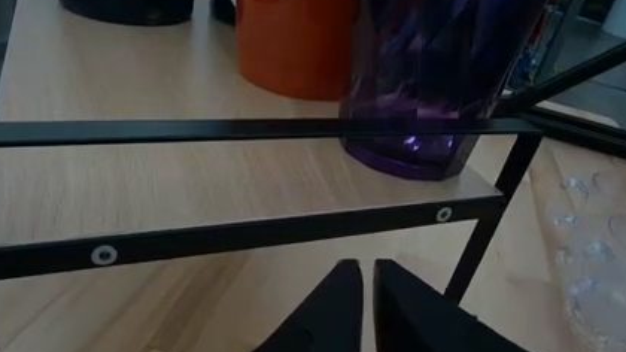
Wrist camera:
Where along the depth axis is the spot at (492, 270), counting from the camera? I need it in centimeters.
Approximately 41.5 centimeters.
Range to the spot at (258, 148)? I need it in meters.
Approximately 0.206 meters.
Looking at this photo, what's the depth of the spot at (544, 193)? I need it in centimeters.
Approximately 55.6 centimeters.
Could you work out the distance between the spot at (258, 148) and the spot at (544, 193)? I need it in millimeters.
Approximately 459 millimeters.
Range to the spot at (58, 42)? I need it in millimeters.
Approximately 273 millimeters.
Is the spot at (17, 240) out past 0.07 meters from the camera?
Yes.
